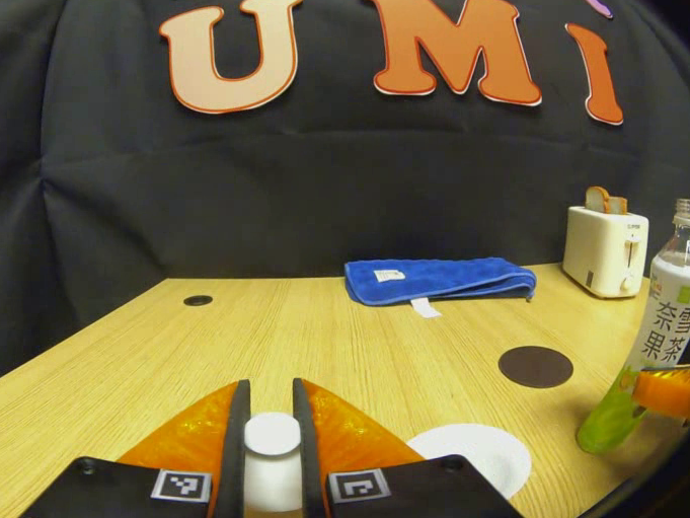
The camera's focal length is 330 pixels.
Where along the depth axis is pixel <171, 51>, counting from the camera?
1) 96.2 centimetres 2) 48.0 centimetres
2
Could you tell me how far apart pixel <5, 143> and pixel <250, 330> really are?
1) 7.8 centimetres 2) 32.9 centimetres 3) 16.0 centimetres 4) 67.5 centimetres
4
Can you measure pixel <171, 51> to pixel <258, 329>?
1) 15.4 centimetres 2) 66.8 centimetres 3) 32.0 centimetres
2
Under 30 centimetres from the camera, pixel <250, 330>?
1) Yes 2) No
2
I want to know how far pixel <258, 329> is from the camera.
1) 32.9 centimetres 2) 48.1 centimetres
2
